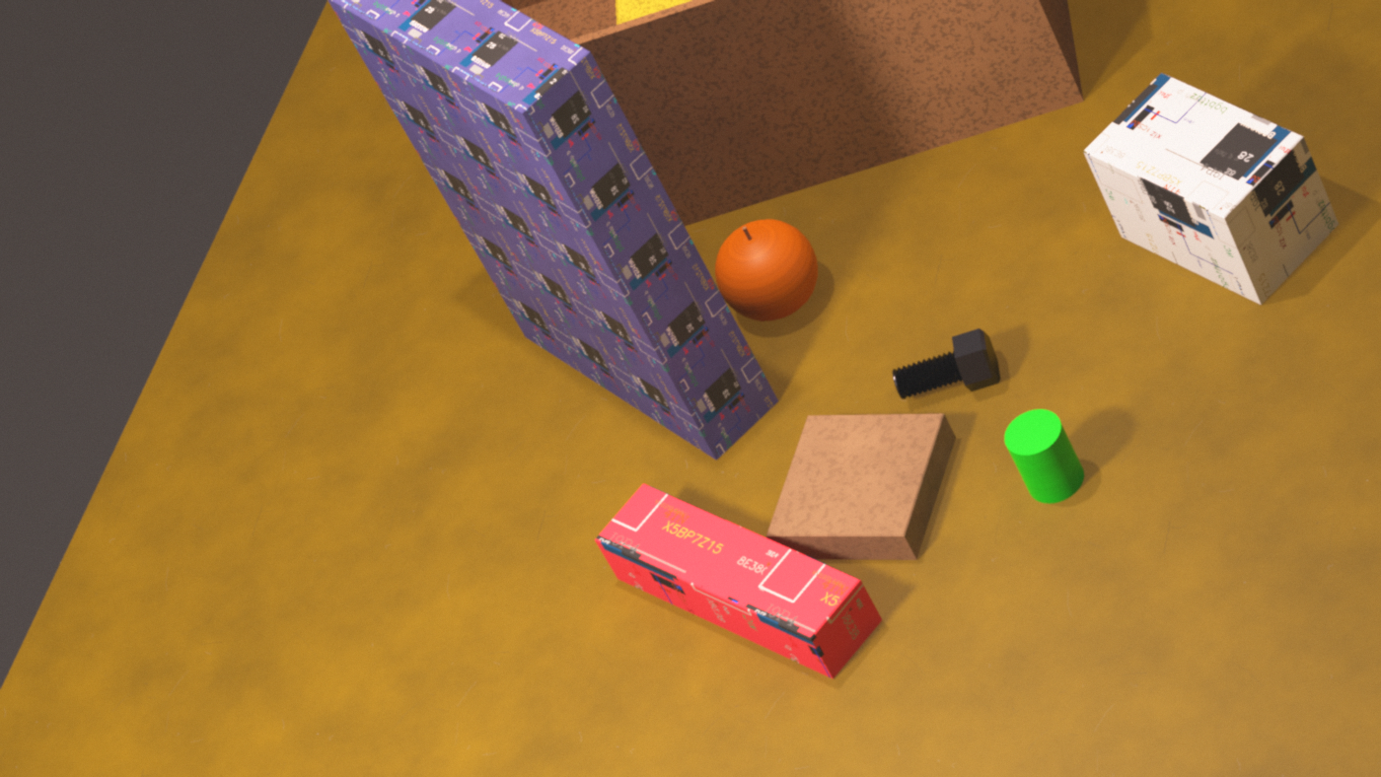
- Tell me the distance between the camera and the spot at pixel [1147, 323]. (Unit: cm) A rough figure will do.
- It's 290 centimeters away.
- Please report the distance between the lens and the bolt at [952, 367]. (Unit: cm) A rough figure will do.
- 291 centimeters, roughly.
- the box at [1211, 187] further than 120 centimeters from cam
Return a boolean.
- True
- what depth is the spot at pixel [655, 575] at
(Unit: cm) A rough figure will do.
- That's 287 centimeters.
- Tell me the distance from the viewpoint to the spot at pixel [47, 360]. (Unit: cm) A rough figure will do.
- About 435 centimeters from the camera.
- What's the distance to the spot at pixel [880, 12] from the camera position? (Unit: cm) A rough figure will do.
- Its depth is about 299 centimeters.
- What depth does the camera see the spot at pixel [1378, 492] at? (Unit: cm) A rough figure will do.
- The spot at pixel [1378, 492] sits about 275 centimeters away.
